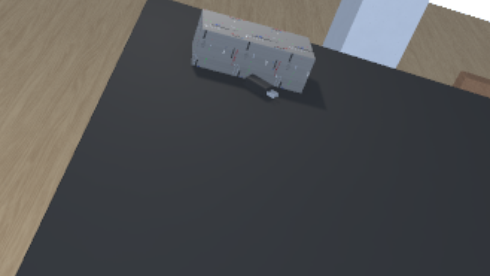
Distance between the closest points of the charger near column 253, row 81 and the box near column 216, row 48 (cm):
1.0
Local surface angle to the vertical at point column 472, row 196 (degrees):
90
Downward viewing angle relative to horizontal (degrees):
30
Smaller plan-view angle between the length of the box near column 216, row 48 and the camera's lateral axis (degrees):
3
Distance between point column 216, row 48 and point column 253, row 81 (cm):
8.8
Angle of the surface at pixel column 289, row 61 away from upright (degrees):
1
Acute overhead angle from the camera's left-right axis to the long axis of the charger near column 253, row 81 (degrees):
34
